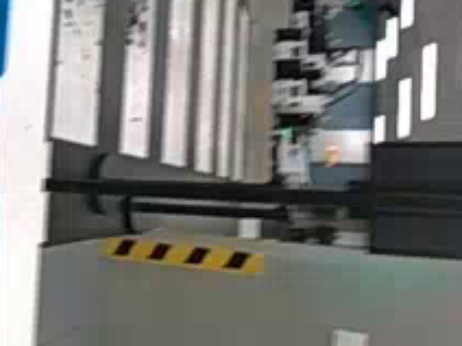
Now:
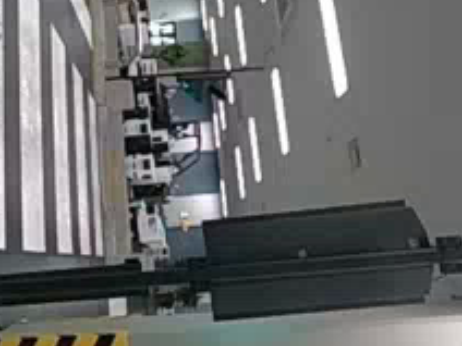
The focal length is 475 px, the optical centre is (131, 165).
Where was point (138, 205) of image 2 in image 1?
[281, 134]
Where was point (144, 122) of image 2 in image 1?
[299, 45]
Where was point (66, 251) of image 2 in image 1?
[204, 170]
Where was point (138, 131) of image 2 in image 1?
[290, 55]
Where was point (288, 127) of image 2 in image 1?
out of view
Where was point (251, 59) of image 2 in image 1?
out of view
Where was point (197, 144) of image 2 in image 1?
[355, 74]
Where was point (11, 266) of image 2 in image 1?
[151, 174]
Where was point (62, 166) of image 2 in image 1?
[207, 83]
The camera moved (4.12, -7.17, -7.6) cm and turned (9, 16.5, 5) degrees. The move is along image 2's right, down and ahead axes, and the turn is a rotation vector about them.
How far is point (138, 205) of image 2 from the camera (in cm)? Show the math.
Same point in image 1: (281, 134)
Lens distortion: small
With the camera's turn undone = (281, 134) rotated by (-9, -16.5, -5) degrees = (140, 202)
Shift in y = 202 − 205 = -3 px, too small to triangulate
Depth ≈ 926.8 cm
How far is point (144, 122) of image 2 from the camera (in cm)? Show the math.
Same point in image 1: (299, 45)
Lens distortion: small
With the camera's turn undone = (299, 45) rotated by (-9, -16.5, -5) degrees = (146, 119)
Shift in y = 119 − 122 = -3 px, too small to triangulate
Depth ≈ 947.9 cm
